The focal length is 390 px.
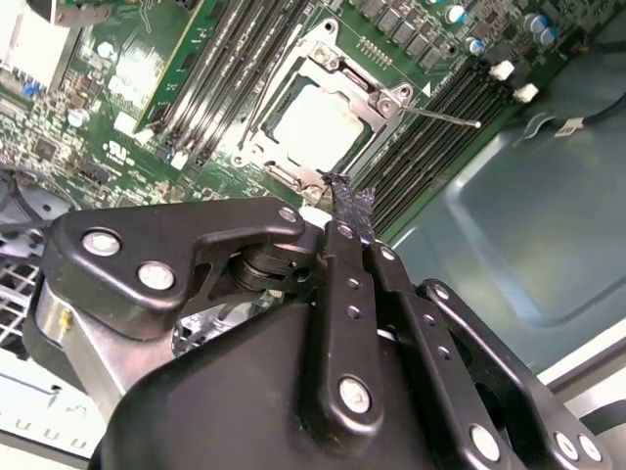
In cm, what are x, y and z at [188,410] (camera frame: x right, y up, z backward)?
(-1.7, -2.5, -5.4)

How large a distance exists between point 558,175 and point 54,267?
0.677 ft

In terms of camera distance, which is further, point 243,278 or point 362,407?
point 243,278

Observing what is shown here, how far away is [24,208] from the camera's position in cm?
25.7

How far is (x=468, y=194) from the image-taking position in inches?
9.44

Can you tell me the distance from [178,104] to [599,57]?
227 millimetres

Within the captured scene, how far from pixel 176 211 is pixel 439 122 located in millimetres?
188

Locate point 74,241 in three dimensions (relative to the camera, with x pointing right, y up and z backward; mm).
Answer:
(-41, -1, -67)

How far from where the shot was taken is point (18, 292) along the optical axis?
0.861 ft

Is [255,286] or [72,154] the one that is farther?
[72,154]

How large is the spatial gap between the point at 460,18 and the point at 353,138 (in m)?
0.082

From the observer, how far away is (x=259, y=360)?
0.069 meters

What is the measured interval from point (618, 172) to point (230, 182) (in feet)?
0.671

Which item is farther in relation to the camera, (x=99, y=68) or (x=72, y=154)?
(x=72, y=154)

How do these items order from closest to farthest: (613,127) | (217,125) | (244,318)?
(613,127) → (217,125) → (244,318)

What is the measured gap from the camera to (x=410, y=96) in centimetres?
22.5

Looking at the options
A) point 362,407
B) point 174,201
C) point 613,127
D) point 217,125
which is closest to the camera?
point 362,407

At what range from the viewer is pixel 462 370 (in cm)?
8.1

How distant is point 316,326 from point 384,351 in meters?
0.019

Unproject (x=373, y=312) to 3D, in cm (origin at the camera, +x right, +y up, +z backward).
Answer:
(1.4, -1.8, -8.7)

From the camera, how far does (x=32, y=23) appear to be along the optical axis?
0.198m

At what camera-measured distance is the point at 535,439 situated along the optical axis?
80mm

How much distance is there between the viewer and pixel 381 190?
0.834 feet
